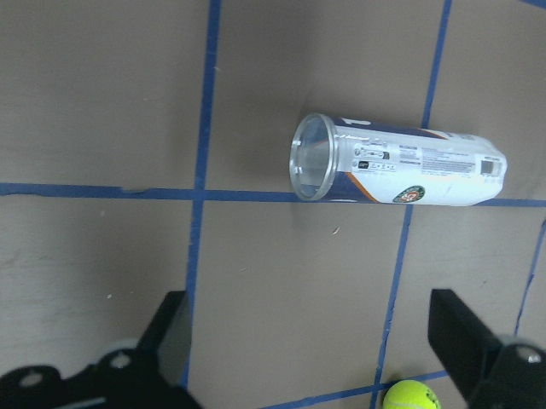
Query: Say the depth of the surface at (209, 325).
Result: 38.9 cm
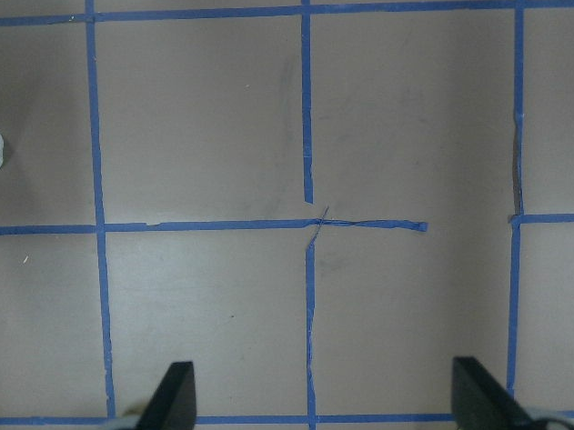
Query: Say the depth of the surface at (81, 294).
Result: 50.1 cm
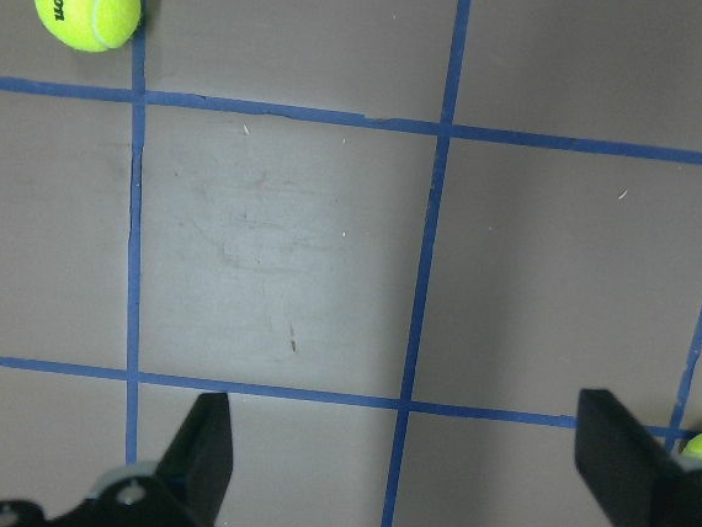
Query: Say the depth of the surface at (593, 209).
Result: 45.8 cm
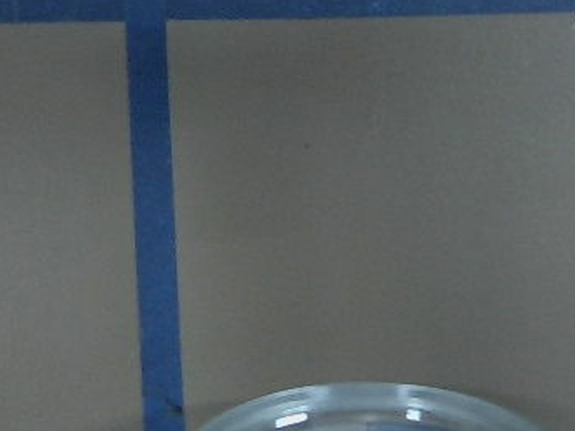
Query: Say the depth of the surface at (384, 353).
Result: 19.5 cm
